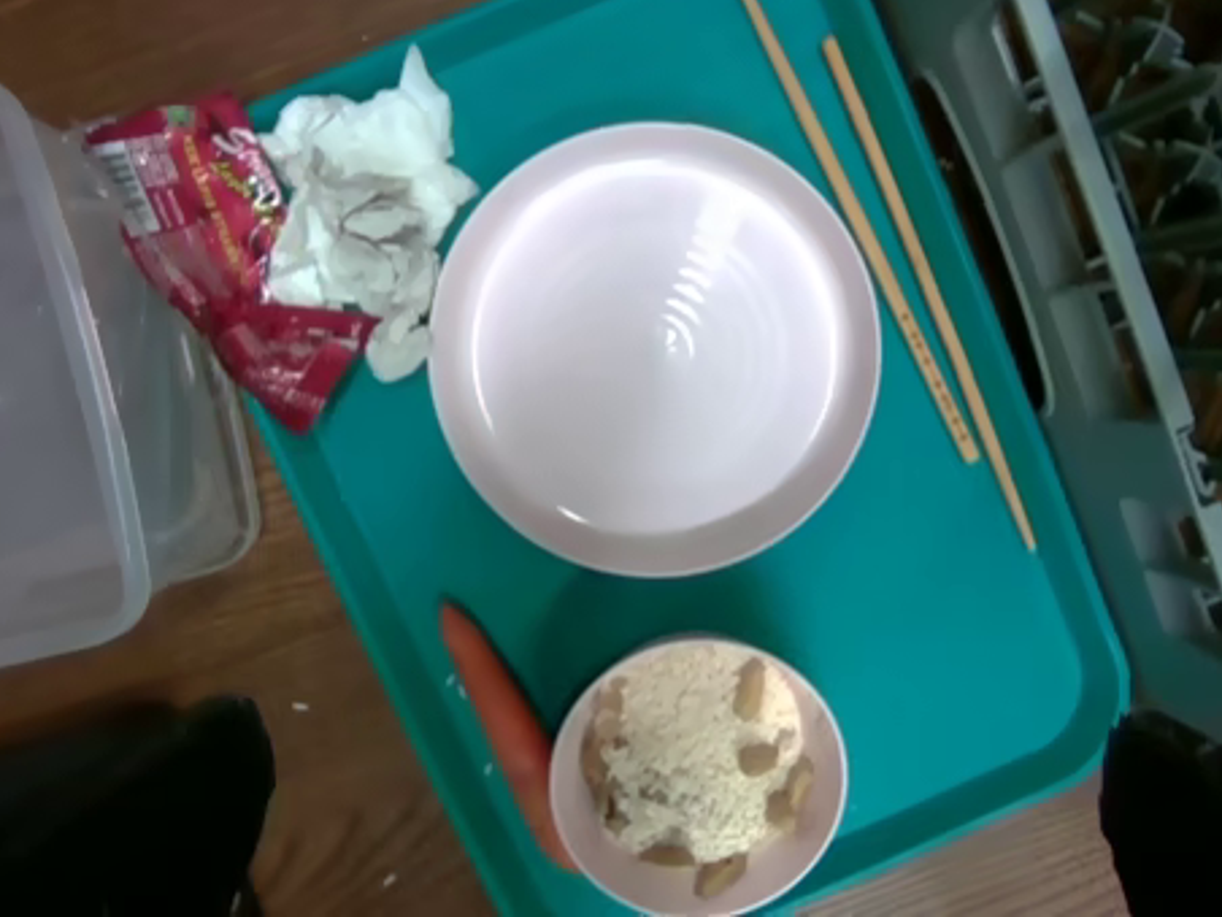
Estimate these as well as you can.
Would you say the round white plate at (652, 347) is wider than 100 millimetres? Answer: Yes.
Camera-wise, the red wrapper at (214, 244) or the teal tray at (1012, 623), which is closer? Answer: The red wrapper.
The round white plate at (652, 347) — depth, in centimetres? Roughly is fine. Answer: Approx. 38 centimetres.
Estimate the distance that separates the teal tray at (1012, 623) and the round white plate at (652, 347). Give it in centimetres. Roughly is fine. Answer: Approx. 21 centimetres.
